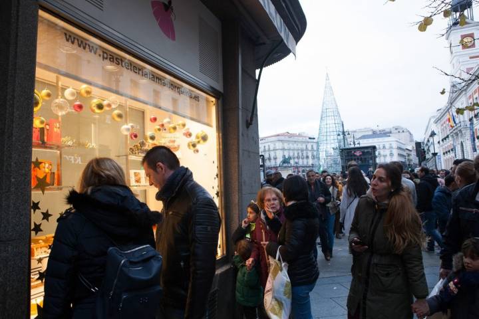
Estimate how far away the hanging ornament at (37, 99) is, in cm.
284.4
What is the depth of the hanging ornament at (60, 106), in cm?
327.9
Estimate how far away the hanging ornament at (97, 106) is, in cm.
379.1
